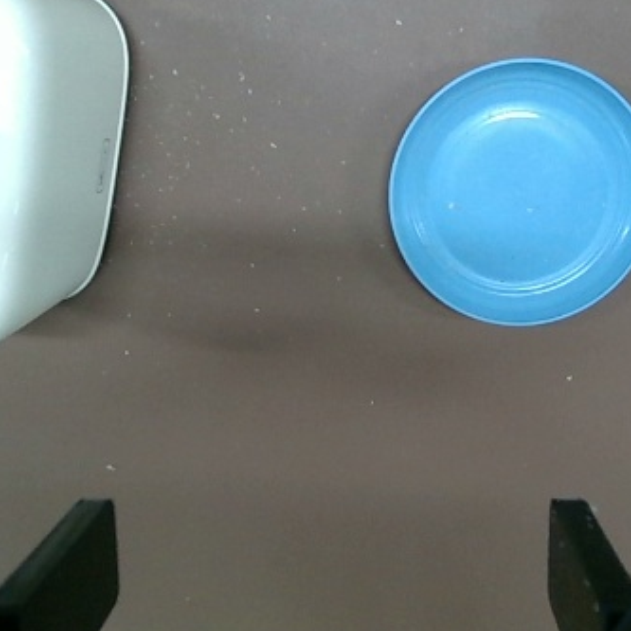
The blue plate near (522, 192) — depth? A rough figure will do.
0.55 meters

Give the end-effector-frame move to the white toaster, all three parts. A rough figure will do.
left by 0.18 meters, up by 0.09 meters and forward by 0.24 meters

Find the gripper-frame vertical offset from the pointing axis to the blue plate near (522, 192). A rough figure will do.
up by 0.06 meters

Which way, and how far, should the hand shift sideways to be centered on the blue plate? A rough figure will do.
right by 0.12 meters

